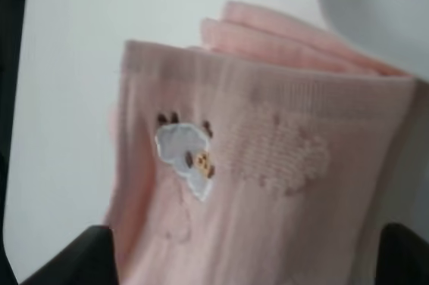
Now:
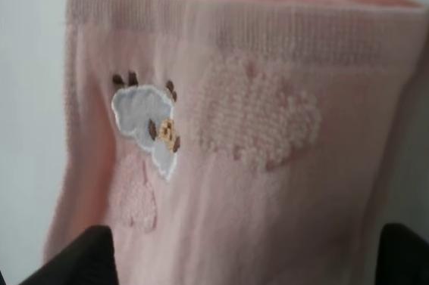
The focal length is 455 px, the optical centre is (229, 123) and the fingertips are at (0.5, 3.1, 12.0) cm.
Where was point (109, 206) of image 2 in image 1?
[148, 221]
